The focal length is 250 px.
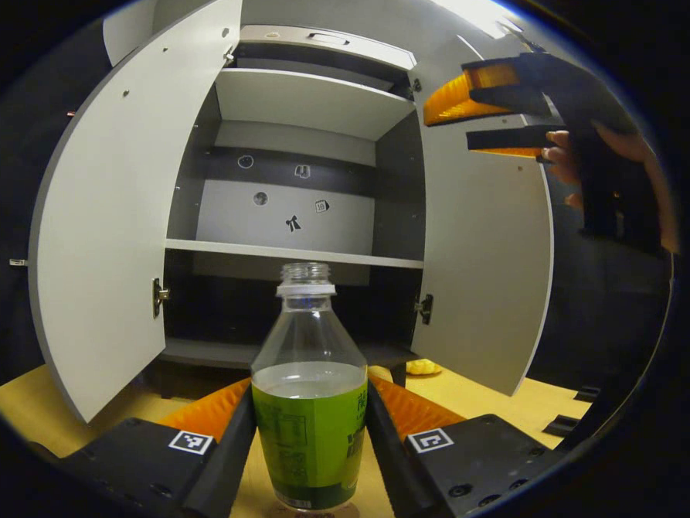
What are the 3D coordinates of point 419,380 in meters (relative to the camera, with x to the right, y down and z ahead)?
(0.206, 0.352, 0.551)

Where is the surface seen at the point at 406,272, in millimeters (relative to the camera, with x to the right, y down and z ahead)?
(135, 33, 533)

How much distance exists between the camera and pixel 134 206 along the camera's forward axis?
19.7cm

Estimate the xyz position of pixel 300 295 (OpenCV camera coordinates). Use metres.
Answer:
(-0.022, 0.020, 0.118)

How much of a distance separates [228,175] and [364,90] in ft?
1.456

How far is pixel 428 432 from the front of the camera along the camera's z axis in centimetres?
7.0

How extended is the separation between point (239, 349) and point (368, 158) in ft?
2.291

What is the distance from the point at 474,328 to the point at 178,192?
22.56 inches

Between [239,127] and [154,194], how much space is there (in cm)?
49.3

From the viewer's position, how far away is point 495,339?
297mm

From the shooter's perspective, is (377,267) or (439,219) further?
(377,267)

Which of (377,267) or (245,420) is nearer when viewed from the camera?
(245,420)

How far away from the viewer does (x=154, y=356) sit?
26.1 cm

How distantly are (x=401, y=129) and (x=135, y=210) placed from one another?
0.648 meters

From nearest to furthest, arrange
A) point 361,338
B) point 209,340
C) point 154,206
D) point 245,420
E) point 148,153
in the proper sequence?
1. point 245,420
2. point 148,153
3. point 154,206
4. point 209,340
5. point 361,338

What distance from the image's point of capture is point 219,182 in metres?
0.584

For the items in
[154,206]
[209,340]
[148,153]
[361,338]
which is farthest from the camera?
[361,338]

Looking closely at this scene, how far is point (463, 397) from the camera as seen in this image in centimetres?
45.5

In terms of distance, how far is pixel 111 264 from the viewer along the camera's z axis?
0.163 metres

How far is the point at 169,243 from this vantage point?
310mm

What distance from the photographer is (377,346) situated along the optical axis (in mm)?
494

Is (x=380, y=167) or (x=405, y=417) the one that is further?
(x=380, y=167)

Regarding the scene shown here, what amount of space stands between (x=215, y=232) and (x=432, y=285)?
1.797 ft
